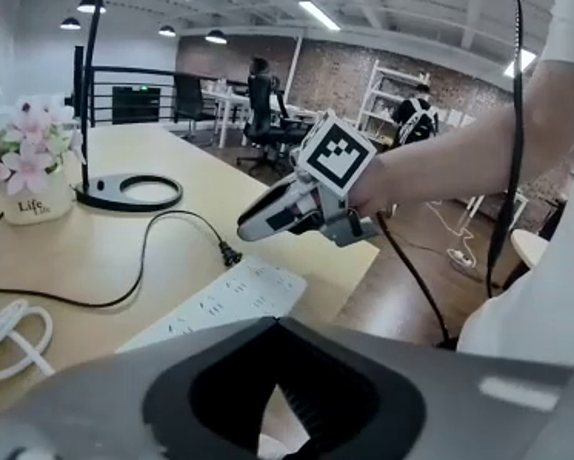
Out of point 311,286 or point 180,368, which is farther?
point 311,286

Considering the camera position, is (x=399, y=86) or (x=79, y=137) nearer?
(x=79, y=137)

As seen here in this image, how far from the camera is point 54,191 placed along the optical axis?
0.883ft

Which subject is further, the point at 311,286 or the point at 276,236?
the point at 276,236

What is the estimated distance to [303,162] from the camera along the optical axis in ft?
0.821

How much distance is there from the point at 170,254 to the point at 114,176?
10.56 inches

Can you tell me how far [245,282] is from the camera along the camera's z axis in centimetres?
28.8

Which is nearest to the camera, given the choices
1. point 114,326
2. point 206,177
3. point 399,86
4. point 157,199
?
point 114,326

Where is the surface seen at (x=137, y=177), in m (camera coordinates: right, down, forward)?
(-0.336, -0.111, 0.451)

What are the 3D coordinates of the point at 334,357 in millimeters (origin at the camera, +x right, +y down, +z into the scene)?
(17, 44, 77)

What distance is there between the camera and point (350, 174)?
256mm

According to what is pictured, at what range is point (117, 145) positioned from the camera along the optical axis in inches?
23.19

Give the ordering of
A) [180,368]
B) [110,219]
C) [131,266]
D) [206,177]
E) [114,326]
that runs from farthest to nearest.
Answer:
[206,177]
[110,219]
[131,266]
[114,326]
[180,368]

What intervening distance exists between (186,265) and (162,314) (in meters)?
0.087

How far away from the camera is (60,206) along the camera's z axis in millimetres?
290

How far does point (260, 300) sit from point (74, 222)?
1.111ft

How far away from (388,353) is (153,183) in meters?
0.537

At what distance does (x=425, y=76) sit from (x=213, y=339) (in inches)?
185.68

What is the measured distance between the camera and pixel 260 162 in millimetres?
2670

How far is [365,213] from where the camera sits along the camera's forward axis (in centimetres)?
30.3

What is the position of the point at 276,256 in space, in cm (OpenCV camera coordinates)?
(-1.8, 4.4, 39.1)

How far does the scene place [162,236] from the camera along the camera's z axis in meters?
0.350

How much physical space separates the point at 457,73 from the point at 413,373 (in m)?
4.817
